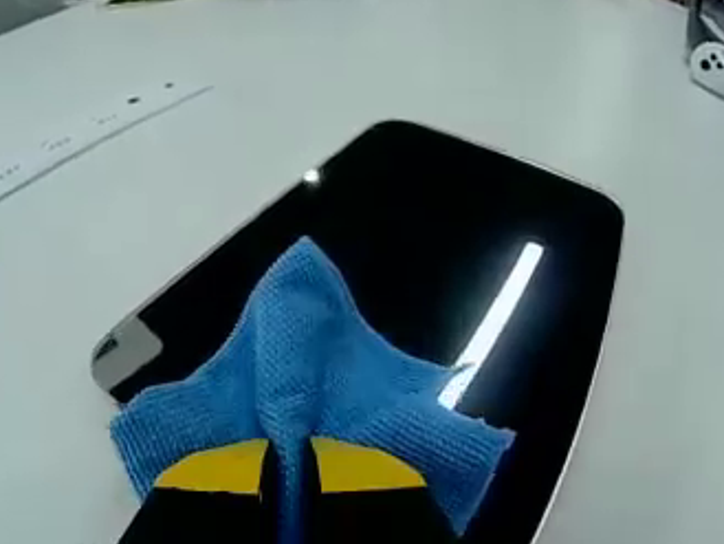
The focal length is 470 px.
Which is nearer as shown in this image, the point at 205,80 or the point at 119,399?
the point at 119,399

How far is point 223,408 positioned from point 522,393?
0.099 meters

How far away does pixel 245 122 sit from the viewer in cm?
28.5

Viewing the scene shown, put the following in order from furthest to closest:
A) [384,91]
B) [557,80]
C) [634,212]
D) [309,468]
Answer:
[557,80], [384,91], [634,212], [309,468]

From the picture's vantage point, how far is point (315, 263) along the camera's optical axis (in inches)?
5.94

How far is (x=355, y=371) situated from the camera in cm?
14.3

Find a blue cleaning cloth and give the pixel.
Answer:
(304, 371)

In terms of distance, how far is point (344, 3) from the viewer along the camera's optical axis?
53.3 centimetres

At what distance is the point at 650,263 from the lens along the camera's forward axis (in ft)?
0.681

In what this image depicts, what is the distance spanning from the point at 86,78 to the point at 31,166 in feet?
0.541

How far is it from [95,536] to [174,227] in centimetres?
14.5

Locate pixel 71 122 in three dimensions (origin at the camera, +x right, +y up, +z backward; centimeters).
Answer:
(-21.7, 11.3, -28.9)

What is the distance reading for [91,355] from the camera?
5.81 inches

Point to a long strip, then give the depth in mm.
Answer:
(42, 150), 257 mm

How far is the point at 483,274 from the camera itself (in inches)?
7.50

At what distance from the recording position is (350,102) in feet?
1.011

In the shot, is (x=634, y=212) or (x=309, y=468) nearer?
(x=309, y=468)

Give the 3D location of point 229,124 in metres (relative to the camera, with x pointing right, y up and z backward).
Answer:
(-0.084, 0.096, -0.282)

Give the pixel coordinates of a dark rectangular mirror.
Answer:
[472, 249]

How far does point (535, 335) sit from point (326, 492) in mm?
114
